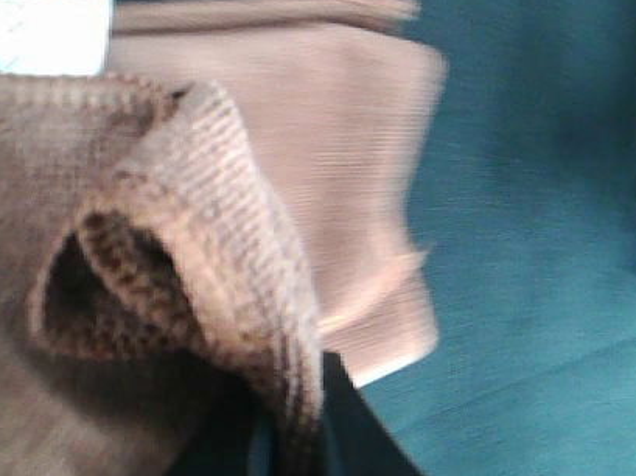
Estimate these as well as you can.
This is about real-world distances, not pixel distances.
(1) How far is the spot at [398, 87] to the spot at [479, 465]?
Solution: That's roughly 16.3 cm.
(2) Find the distance between the spot at [398, 87] and the camera.
Solution: The spot at [398, 87] sits about 26.6 cm away.
(3) I need to know which is nearer the camera, the spot at [554, 388] or the spot at [461, 33].
Solution: The spot at [461, 33] is nearer the lens.
(4) Please verify whether the lens is less than 54 cm from the spot at [479, 465].
Solution: yes
(5) Could you estimate how far the spot at [512, 408] is from the camera?
Solution: Somewhere near 33.8 cm.
(6) Tell me how far into the scene the spot at [557, 301] sits, measured from the camera.
Solution: Roughly 35.3 cm.
